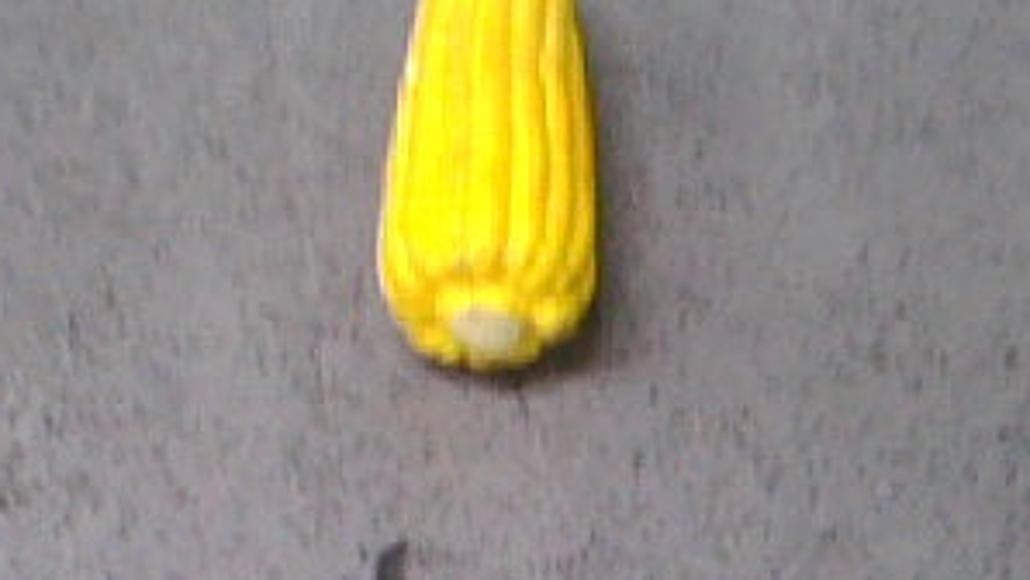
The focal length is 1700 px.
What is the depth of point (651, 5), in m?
0.515
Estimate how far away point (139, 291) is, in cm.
43.7
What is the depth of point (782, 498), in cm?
37.2
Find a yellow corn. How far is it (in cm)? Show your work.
Pixel: (492, 146)
Endpoints: (392, 136), (592, 136)
Span in pixels = 592 - 392 = 200 px
Physical span ~ 4.9 cm
Depth = focal length * physical span / span in pixels = 1700 * 4.9 / 200 = 41.6 cm
